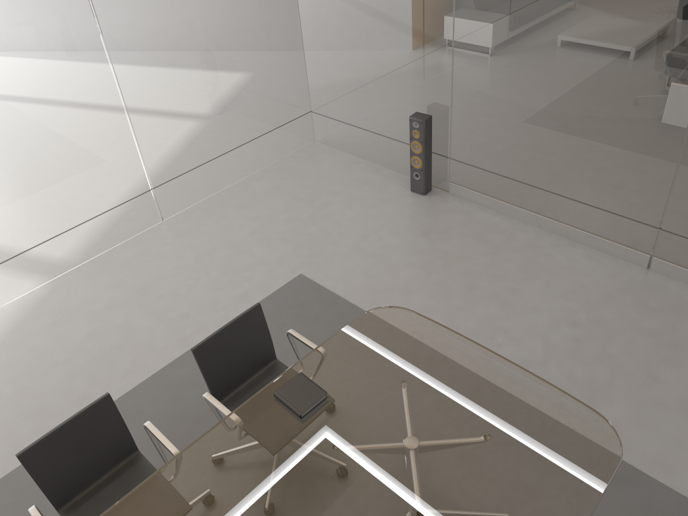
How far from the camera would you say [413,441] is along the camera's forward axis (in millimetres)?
2398

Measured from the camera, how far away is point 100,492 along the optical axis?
2.67 m

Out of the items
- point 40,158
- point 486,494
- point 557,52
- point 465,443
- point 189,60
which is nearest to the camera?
point 486,494

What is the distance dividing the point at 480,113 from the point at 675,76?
4.62 ft

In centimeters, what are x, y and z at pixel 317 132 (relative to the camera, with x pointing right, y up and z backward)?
(-27, 129, -610)

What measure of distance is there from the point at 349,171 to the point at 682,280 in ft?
9.60

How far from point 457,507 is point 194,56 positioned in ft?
13.3

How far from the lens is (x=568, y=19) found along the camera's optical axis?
373cm

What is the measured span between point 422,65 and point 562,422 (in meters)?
3.19

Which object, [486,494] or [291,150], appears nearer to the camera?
[486,494]

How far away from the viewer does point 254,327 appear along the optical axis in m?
3.04

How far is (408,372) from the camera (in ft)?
8.82

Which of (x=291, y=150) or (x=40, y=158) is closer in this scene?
(x=40, y=158)

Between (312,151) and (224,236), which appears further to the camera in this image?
(312,151)

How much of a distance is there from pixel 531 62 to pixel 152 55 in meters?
2.81

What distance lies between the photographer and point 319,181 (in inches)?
219

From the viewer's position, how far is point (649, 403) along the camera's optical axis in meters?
3.31

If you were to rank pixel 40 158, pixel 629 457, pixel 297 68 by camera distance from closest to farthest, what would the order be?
pixel 629 457, pixel 40 158, pixel 297 68

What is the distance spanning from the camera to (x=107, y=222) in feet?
15.9

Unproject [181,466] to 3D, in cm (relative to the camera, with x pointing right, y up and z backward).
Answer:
(-65, -84, -240)

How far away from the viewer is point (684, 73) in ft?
11.2

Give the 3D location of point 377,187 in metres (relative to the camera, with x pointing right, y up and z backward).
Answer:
(0.30, 0.63, -5.37)

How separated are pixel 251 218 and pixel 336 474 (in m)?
3.17
